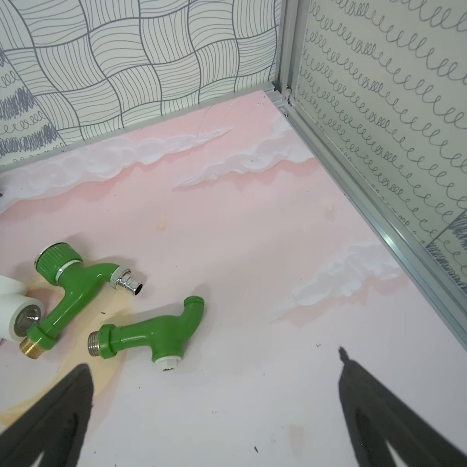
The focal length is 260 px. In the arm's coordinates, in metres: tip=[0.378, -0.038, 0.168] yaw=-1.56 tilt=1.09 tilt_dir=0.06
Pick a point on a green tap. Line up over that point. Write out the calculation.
Green tap: pixel (164, 333)
Spot straight below the gripper: (231, 409)
Offset right in the picture ≈ -0.057 m
Offset up in the picture ≈ 0.051 m
Picture right, in the arm's axes = (cos(yaw), sin(yaw)) = (cos(-1.56), sin(-1.56)) = (0.011, -1.000)
Picture up, in the arm's axes = (-sin(yaw), cos(yaw)) = (1.000, 0.011)
Move = offset right × picture right + offset up × picture up = -0.057 × (0.011, -1.000) + 0.051 × (1.000, 0.011) = (0.050, 0.058) m
Goal = tip + move = (0.378, -0.038) + (0.050, 0.058) = (0.428, 0.020) m
Length of the move = √(0.050² + 0.058²) = 0.077 m
Lined up before moving (within 0.02 m)? 0.077 ≥ 0.02, so no
